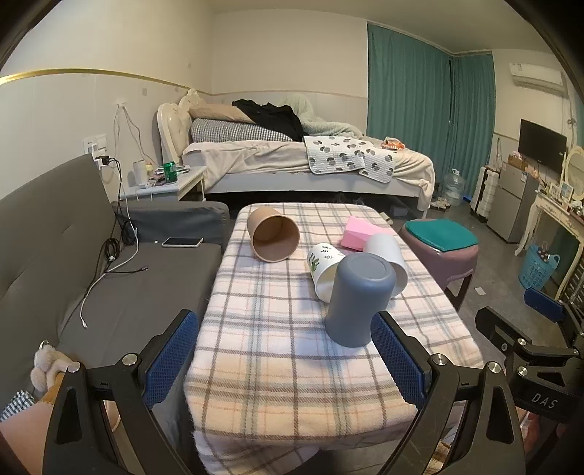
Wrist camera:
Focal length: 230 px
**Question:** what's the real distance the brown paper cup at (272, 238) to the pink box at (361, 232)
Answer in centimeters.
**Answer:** 18.3 cm or so.

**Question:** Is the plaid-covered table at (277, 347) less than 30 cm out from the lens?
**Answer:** yes

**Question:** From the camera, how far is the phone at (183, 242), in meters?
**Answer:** Roughly 0.837 m.

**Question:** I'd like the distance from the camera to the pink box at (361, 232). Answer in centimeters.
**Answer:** It's 40.5 cm away.

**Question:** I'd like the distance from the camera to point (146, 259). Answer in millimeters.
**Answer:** I'd estimate 743 mm.

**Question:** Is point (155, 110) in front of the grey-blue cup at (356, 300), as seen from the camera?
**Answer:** no

